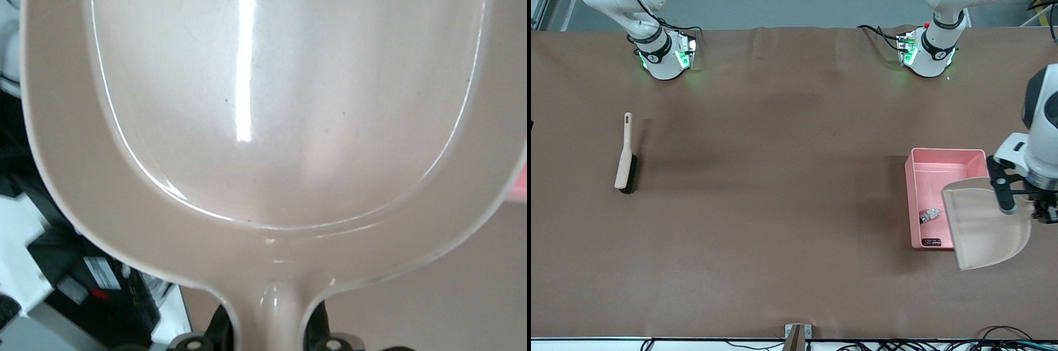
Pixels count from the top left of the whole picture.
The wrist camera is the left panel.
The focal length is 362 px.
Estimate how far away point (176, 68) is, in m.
0.199
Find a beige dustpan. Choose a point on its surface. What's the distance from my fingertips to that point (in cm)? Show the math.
Where the fingertips would meet: at (272, 330), depth ≈ 16.4 cm
Beige dustpan: at (282, 125), depth ≈ 20.2 cm
Forward = object depth - fingertip depth = 20.2 - 16.4 = 3.8 cm
Right of the fingertips ≈ 0.4 cm
Down from the fingertips ≈ -10.1 cm
Distance = √(forward² + right² + down²) = √(3.8² + 0.4² + (-10.1)²) = 10.8 cm
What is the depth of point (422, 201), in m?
0.183
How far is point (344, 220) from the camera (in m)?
0.197
